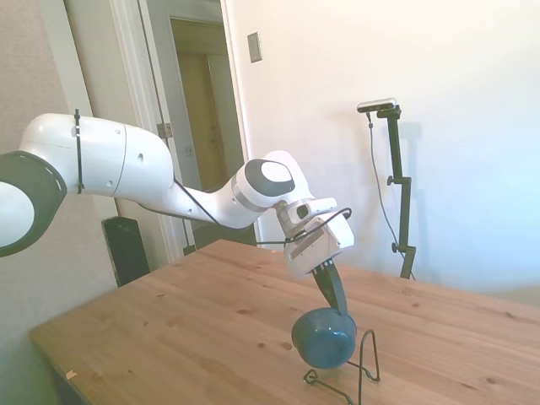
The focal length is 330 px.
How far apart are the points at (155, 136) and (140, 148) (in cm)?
4.5
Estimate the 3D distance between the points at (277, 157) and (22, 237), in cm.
45.4
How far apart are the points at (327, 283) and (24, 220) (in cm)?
47.1
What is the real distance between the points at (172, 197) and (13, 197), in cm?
24.9
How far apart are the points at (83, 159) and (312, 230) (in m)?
0.393
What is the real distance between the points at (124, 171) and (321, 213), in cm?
32.7
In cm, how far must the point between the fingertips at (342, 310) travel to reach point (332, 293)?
3.8
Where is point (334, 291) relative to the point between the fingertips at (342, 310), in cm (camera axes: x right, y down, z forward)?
-1.4, -3.6, -0.3
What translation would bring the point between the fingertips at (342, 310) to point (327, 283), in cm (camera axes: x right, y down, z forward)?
-2.5, -4.8, 0.7
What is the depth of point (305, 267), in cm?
66.0
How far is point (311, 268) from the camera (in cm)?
65.3
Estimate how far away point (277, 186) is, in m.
0.605
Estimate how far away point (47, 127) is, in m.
0.409
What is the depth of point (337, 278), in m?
0.616
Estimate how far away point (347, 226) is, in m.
0.582
